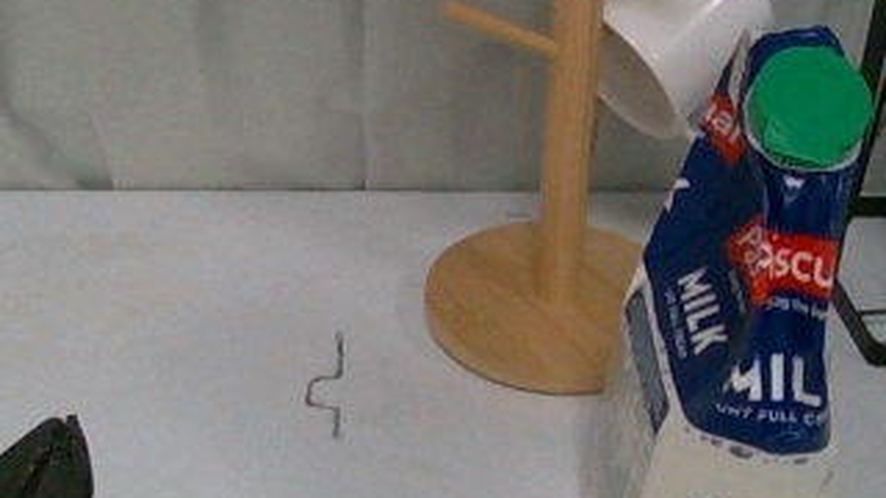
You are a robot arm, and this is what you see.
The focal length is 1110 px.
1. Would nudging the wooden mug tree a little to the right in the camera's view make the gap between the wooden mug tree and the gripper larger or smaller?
larger
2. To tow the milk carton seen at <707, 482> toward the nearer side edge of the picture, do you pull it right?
yes
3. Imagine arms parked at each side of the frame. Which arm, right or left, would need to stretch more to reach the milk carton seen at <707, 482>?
left
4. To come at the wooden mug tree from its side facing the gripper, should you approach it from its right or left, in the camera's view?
left
